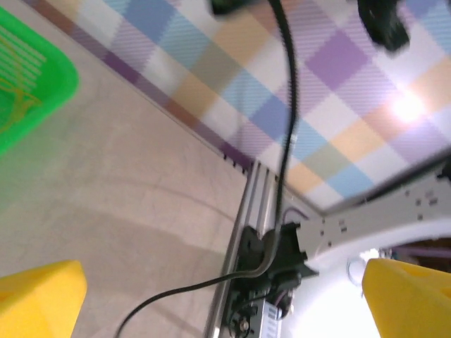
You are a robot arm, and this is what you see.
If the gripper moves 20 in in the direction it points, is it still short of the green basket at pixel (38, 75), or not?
nope

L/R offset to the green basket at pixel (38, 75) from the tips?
Looks like 26.8 cm left.

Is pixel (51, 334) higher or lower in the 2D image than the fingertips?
In the 2D image, pixel (51, 334) appears lower than the fingertips.

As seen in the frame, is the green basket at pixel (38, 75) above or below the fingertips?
The green basket at pixel (38, 75) appears above the fingertips in the frame.

